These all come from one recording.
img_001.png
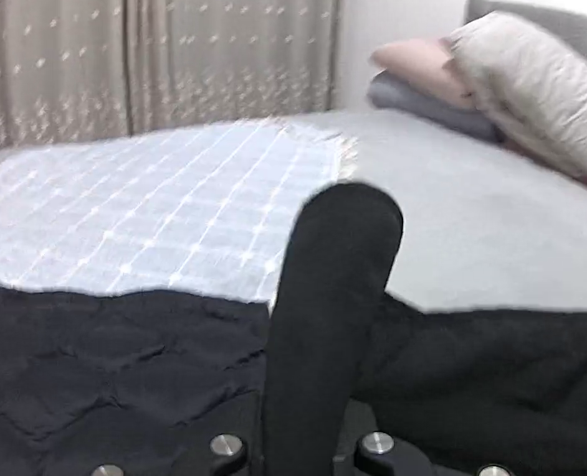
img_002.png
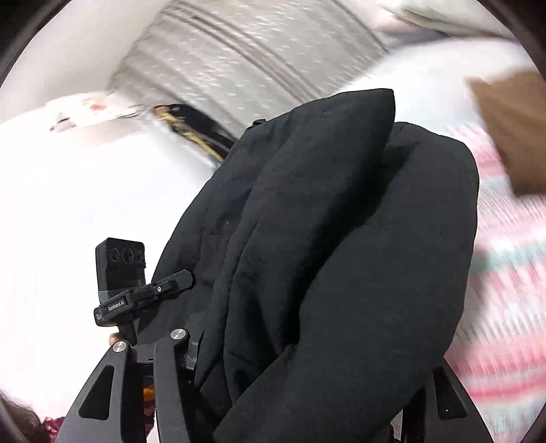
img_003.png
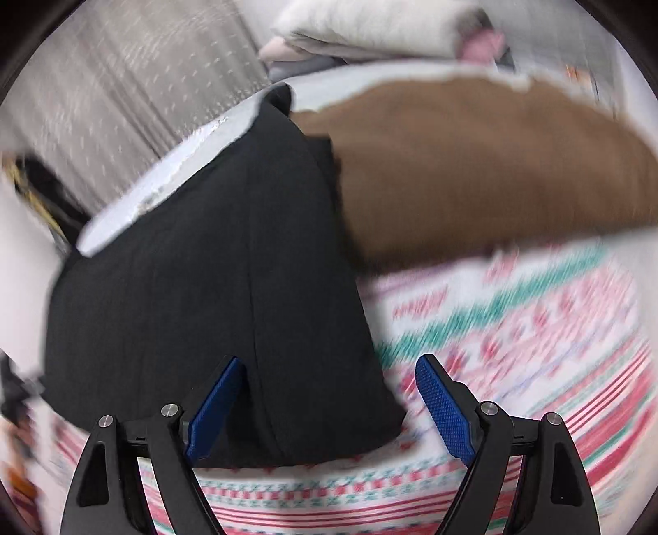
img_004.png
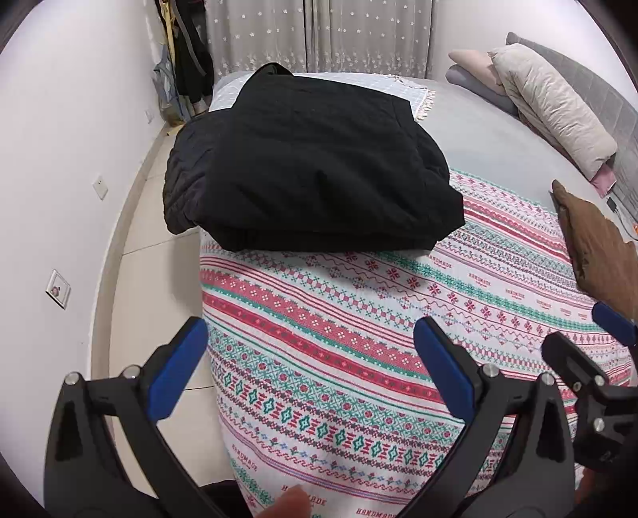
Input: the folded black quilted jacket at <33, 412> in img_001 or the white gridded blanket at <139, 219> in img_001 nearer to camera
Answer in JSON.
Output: {"value": "folded black quilted jacket"}
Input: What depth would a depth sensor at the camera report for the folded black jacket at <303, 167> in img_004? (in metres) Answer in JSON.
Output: {"value_m": 0.239}
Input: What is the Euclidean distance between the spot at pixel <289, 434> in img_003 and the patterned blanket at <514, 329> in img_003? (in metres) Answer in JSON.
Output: {"value_m": 0.150}
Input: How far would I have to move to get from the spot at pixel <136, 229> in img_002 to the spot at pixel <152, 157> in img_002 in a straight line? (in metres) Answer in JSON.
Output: {"value_m": 0.773}
